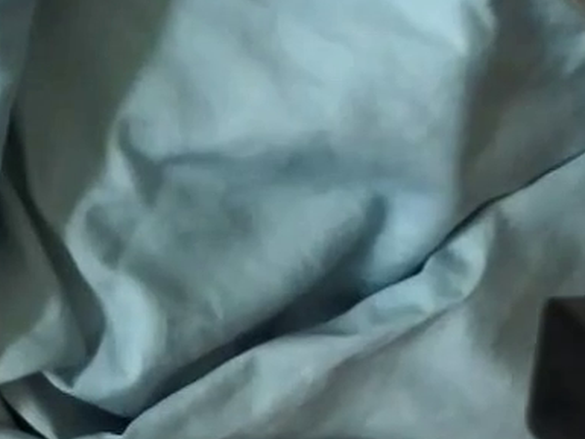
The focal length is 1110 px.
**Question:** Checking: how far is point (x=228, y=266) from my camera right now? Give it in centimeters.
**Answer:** 32.8 centimeters

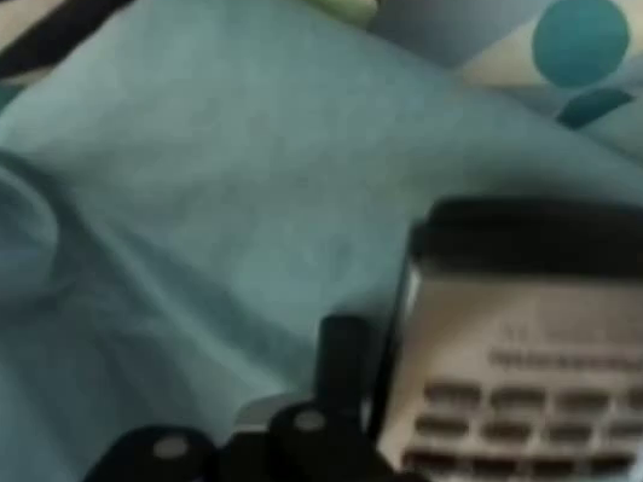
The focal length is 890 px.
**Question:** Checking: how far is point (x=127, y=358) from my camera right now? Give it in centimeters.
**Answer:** 16.2 centimeters

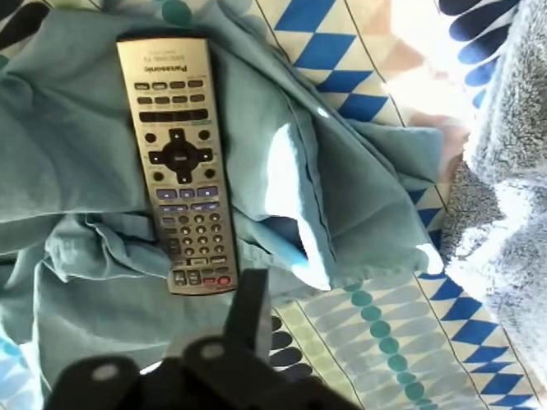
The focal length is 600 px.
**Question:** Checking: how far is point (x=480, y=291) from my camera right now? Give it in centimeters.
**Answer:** 44.9 centimeters

